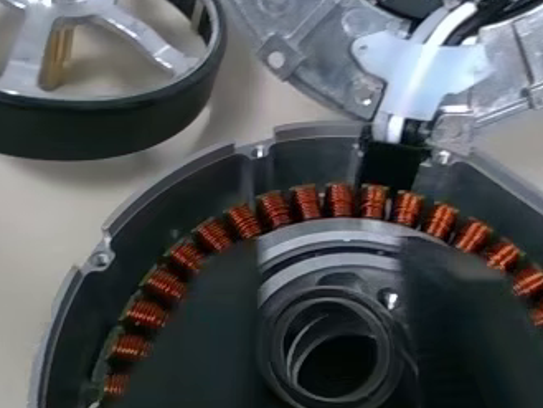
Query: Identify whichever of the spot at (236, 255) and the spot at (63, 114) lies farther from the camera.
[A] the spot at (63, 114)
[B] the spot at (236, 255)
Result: [A] the spot at (63, 114)
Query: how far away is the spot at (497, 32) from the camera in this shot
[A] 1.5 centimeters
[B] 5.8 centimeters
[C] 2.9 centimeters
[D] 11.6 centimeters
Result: [D] 11.6 centimeters
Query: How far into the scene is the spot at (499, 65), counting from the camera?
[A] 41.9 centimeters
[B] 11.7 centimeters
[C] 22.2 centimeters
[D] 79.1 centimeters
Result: [B] 11.7 centimeters
